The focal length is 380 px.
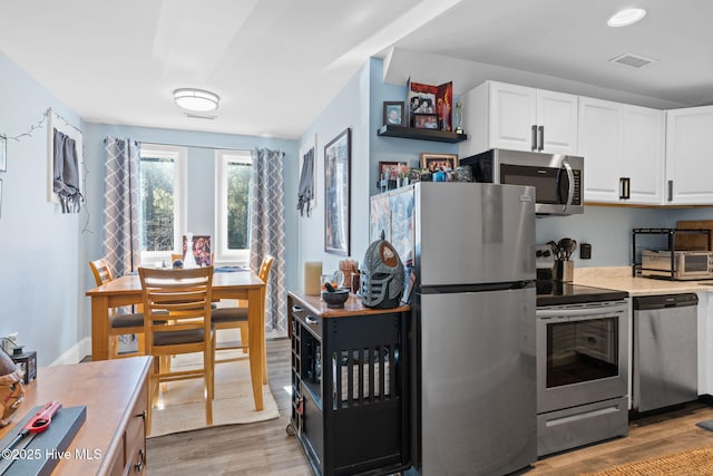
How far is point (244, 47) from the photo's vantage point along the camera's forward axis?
247 cm

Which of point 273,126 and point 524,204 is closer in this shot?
point 524,204

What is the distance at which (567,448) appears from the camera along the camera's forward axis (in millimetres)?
2248

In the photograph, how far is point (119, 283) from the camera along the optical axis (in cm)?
289

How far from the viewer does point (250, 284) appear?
2.87m

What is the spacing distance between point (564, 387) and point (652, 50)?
2206 mm

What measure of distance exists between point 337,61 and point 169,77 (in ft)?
4.42

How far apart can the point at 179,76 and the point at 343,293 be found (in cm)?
224

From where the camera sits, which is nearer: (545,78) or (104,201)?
(545,78)

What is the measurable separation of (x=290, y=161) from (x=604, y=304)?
3.70 metres

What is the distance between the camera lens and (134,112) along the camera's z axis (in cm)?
376

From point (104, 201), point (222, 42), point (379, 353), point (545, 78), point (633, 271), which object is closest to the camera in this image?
point (379, 353)

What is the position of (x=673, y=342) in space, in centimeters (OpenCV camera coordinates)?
(220, 73, 263)

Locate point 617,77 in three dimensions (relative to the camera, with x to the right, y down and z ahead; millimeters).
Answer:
(1962, -1205, 2850)

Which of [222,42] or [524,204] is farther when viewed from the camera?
[222,42]

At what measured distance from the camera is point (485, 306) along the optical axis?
1940mm

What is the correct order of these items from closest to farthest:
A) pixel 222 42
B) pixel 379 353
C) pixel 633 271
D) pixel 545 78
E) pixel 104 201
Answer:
pixel 379 353
pixel 222 42
pixel 545 78
pixel 633 271
pixel 104 201

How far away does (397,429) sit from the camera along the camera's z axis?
196cm

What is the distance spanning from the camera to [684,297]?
267 centimetres

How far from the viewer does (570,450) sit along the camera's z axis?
2.26 meters

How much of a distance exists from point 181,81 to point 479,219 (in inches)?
102

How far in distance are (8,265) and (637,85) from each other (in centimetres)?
486

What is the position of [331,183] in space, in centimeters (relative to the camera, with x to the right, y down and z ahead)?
(-22, -48, 337)
